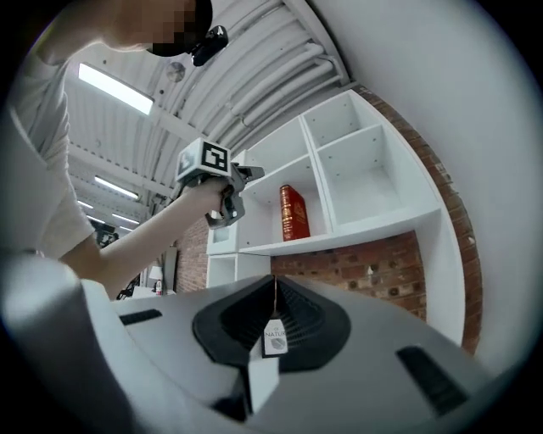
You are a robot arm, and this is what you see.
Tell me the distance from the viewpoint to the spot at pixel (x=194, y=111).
121.4 centimetres
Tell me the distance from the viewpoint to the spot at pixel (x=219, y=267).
69.3 centimetres
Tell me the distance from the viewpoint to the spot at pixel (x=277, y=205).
79.4 centimetres
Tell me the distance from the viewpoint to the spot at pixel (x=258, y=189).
65.7 centimetres
